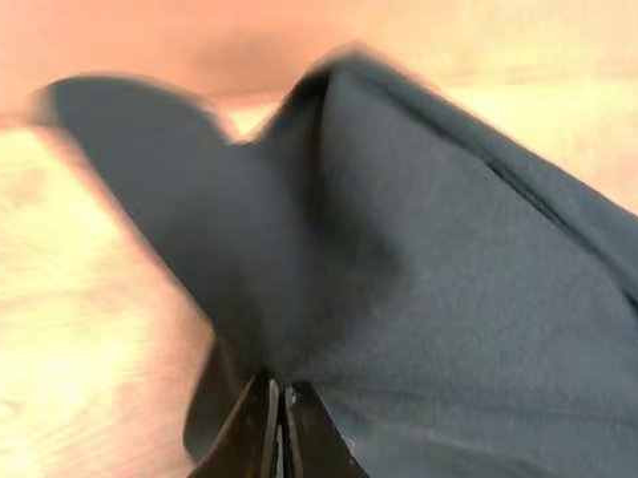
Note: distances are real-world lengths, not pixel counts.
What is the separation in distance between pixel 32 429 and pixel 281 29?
38.1 centimetres

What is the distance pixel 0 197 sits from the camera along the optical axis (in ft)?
1.24

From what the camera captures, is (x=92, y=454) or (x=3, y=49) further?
(x=92, y=454)

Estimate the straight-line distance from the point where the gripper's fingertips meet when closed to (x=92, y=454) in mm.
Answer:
332

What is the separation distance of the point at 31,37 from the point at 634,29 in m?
0.53

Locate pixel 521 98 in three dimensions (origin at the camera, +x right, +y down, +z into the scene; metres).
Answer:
(0.222, -0.155, 0.494)

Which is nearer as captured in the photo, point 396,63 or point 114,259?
point 114,259

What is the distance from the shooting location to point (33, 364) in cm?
34.7

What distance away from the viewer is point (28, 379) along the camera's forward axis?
343 millimetres

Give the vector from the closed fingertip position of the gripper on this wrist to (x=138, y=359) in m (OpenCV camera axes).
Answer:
(-0.147, 0.071, 0.267)

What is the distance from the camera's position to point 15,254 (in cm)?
36.7

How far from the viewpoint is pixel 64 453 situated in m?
0.33

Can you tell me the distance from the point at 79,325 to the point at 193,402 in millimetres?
121

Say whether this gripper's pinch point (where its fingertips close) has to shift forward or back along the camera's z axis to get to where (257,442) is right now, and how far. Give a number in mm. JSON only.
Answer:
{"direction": "back", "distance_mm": 32}

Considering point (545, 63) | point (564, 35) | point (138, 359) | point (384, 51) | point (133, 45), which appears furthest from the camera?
point (545, 63)

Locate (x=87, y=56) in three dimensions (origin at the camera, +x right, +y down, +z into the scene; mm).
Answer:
(-182, -143, 322)

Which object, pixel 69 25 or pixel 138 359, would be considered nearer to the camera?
pixel 69 25

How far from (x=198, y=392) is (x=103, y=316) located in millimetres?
108

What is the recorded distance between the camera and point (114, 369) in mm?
356

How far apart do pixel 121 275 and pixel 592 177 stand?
0.49 metres

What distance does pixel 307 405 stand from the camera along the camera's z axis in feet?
0.24

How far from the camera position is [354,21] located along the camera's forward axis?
1.125 ft

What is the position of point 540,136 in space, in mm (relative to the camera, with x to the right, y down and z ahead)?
(237, -111, 485)

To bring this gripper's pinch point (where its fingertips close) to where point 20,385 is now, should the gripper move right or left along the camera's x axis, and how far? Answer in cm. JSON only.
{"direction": "left", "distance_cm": 24.2}

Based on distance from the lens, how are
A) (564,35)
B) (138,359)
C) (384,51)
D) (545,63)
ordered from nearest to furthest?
(138,359)
(384,51)
(564,35)
(545,63)

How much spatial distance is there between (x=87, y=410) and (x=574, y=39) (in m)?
0.55

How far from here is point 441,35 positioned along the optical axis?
14.97 inches
